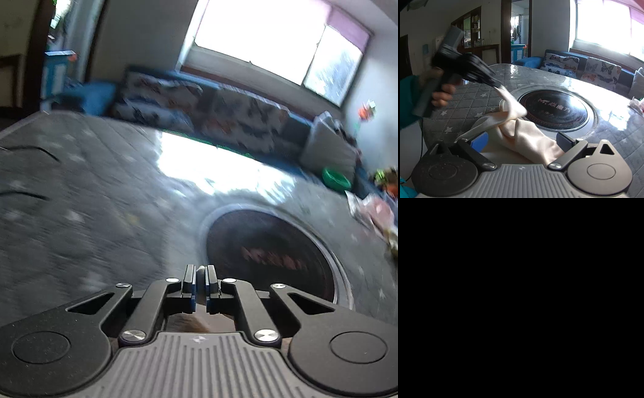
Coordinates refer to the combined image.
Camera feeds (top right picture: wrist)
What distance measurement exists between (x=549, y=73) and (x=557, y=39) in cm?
160.1

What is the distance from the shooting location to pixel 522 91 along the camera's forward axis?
43.1 cm

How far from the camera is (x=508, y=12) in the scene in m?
2.12

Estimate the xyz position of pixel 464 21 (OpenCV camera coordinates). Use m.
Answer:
(-2.230, -3.283, 3.067)

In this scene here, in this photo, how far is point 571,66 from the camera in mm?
1651

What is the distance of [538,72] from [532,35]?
1.85 meters

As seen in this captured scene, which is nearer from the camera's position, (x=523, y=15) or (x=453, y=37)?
(x=453, y=37)

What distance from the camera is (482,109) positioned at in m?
0.33

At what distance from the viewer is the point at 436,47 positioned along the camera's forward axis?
2915mm

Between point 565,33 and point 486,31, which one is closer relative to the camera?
point 565,33

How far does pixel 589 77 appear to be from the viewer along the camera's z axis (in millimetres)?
1504

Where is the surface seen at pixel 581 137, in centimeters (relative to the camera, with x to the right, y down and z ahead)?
(14.0, 7.5, 23.5)

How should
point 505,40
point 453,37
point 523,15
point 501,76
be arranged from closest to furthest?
point 453,37 → point 501,76 → point 505,40 → point 523,15

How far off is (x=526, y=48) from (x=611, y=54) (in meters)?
2.89

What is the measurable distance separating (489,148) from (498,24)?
300.1cm

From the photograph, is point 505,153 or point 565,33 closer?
point 505,153

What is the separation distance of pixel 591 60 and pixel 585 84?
134.6 cm

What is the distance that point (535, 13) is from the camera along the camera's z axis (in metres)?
1.69

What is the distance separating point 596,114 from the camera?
0.31 metres

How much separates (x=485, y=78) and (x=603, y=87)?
69.47 inches

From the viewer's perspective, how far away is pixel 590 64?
147.2 cm

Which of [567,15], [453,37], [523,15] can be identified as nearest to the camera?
[453,37]

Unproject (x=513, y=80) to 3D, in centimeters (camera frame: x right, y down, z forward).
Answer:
(-4.0, -11.8, 52.9)
